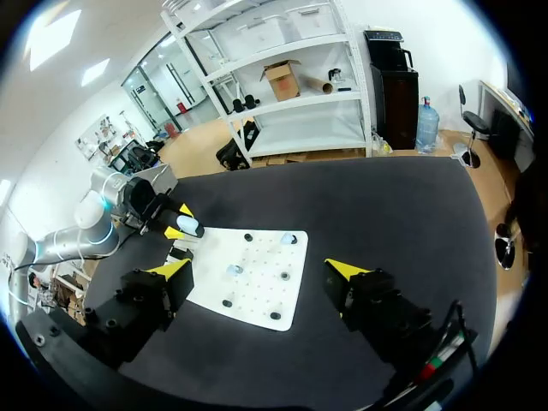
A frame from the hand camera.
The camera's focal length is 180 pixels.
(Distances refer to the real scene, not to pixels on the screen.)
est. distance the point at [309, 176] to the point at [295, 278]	21 centimetres.
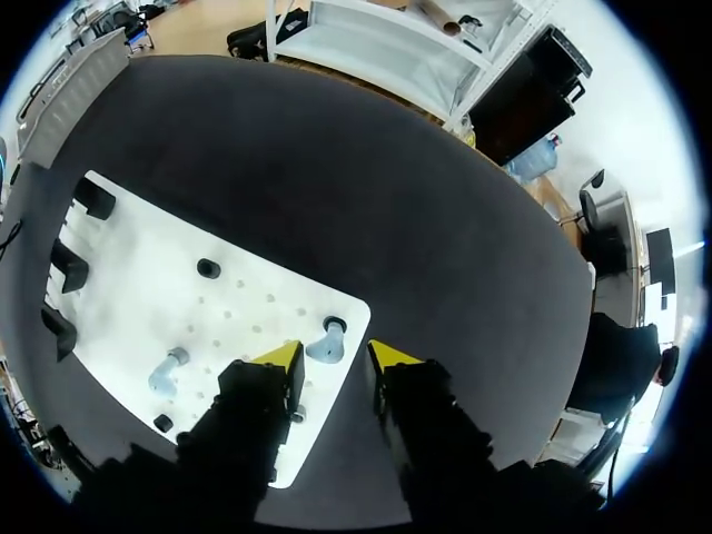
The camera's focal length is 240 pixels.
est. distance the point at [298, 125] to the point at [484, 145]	144 centimetres.
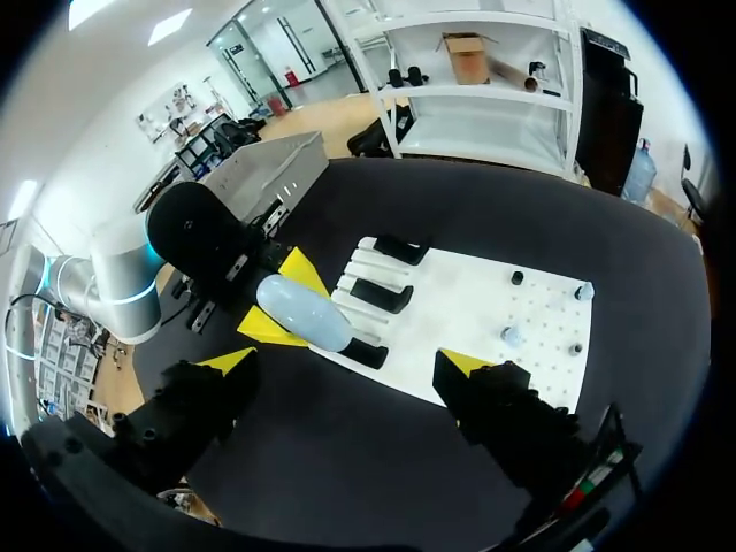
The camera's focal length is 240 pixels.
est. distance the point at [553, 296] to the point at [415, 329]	15 centimetres.
